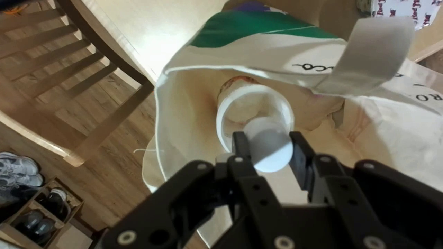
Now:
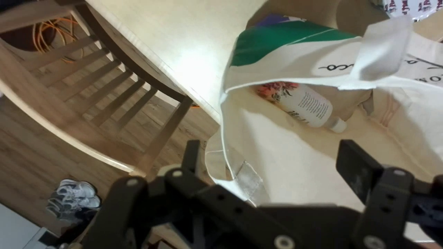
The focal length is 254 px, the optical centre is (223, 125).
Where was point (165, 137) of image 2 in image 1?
[117, 122]
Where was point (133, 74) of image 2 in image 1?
[91, 44]
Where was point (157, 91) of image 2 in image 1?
[117, 68]
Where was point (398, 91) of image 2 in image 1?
[370, 107]
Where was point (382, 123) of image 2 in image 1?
[349, 138]
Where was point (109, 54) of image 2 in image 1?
[64, 17]
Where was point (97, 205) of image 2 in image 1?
[38, 184]
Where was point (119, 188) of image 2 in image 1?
on the gripper
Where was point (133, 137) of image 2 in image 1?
[89, 116]
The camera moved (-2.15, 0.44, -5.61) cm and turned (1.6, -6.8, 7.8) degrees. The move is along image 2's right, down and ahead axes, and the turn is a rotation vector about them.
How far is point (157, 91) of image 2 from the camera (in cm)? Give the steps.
Match in image 1: (117, 68)
Lens distortion: small
With the camera's turn undone = (117, 68) rotated by (-1.6, 6.8, -7.8) degrees = (145, 90)
Disparity in x = 145 - 157 = -12 px
Pixels from centre = 145 - 223 = -78 px
Depth = (focal length × move right - pixels from centre × move ahead) / disparity = (254 × (-2.15) - (-78) × (-5.61)) / (-12) = (-546.1 - 437.58) / (-12) = -983.68 / (-12) = 82.0 cm
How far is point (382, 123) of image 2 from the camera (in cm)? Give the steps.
Match in image 1: (349, 138)
Lens distortion: small
With the camera's turn undone = (349, 138) rotated by (-1.6, 6.8, -7.8) degrees = (390, 126)
Disparity in x = 390 - 382 = 8 px, too small to triangulate
Estimated depth ≈ 47.8 cm
